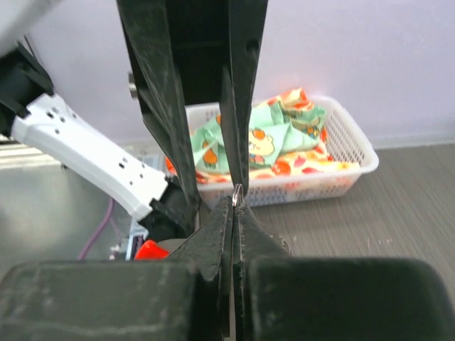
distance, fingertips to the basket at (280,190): 423 millimetres.
